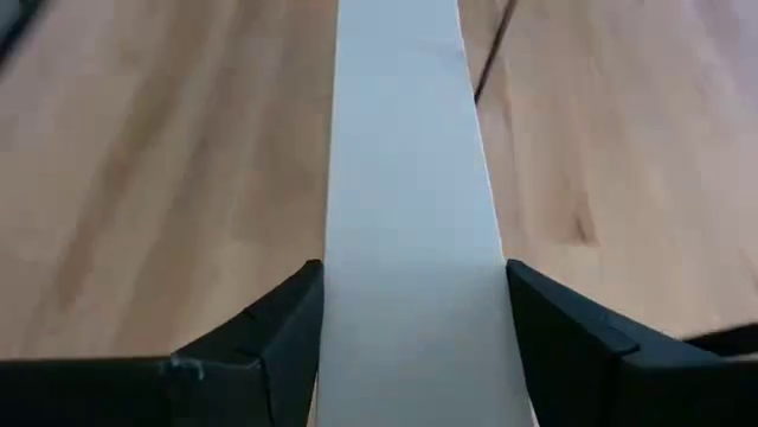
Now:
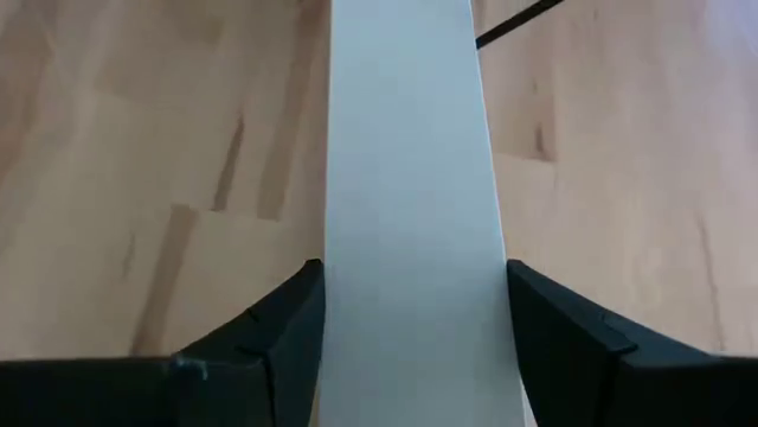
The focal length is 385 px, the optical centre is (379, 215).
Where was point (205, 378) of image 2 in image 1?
on the gripper
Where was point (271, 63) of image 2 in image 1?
hidden
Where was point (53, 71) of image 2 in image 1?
[216, 227]
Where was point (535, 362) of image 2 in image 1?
on the gripper
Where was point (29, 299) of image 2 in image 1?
hidden
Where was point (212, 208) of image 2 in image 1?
hidden
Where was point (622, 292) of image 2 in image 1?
hidden
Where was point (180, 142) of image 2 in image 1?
hidden
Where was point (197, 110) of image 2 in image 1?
[314, 242]
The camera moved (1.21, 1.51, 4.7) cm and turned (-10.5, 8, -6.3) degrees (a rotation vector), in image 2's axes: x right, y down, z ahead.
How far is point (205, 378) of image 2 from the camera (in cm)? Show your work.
In image 1: it moves with the camera, so can't triangulate
Estimated depth ≈ 4.2 cm
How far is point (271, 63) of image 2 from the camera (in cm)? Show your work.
In image 1: hidden, so can't triangulate
Estimated depth ≈ 18.1 cm
